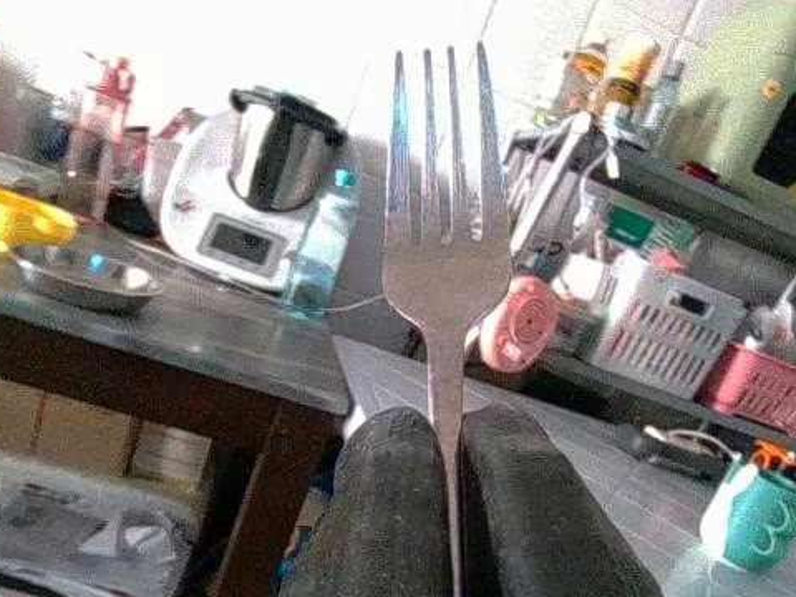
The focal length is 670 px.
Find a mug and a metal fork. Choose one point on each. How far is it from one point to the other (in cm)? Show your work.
Mug: at (760, 509), depth ≈ 65.1 cm
Metal fork: at (446, 274), depth ≈ 11.9 cm
Gap in the image plane ≈ 39.2 cm
Depth gap = 65.1 − 11.9 = 53.2 cm
Distance = √(gap in the image plane² + depth gap²) = √(39.2² + 53.2²) = 66.1 cm
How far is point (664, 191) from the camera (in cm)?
114.9
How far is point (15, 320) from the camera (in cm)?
66.3
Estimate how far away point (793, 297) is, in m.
1.487
